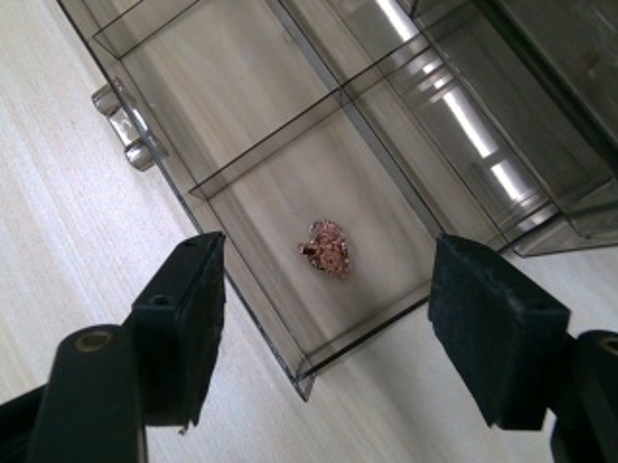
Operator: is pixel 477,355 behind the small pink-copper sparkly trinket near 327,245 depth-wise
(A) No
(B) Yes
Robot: (A) No
